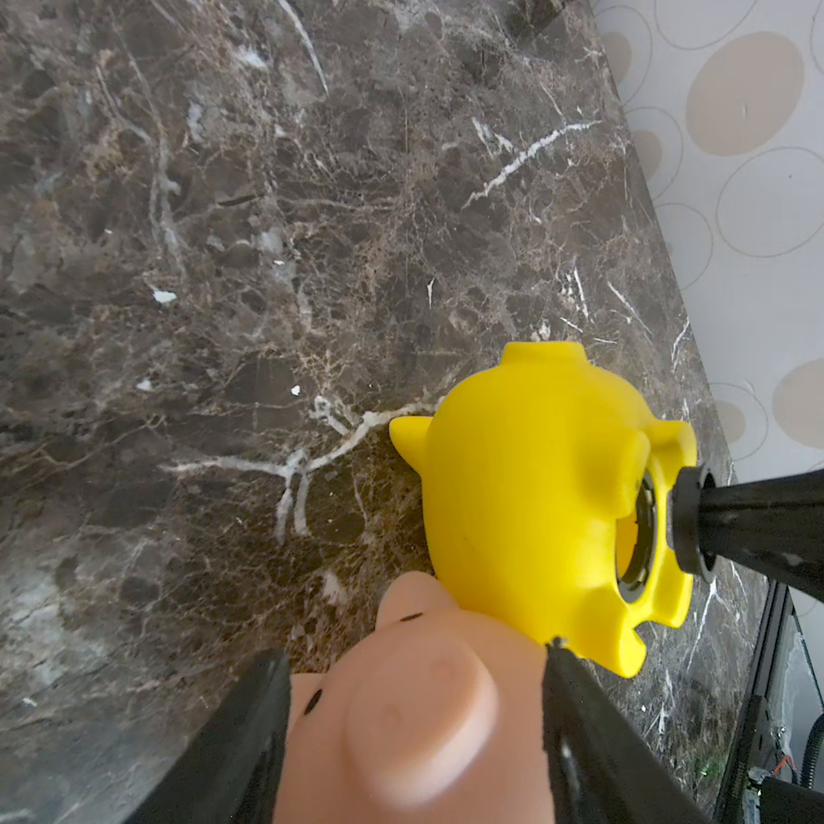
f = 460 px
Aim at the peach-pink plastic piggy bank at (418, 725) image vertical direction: down
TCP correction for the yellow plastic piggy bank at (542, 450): right: 4.2 cm / up: 0.9 cm
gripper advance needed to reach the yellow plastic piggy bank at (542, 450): 6.8 cm
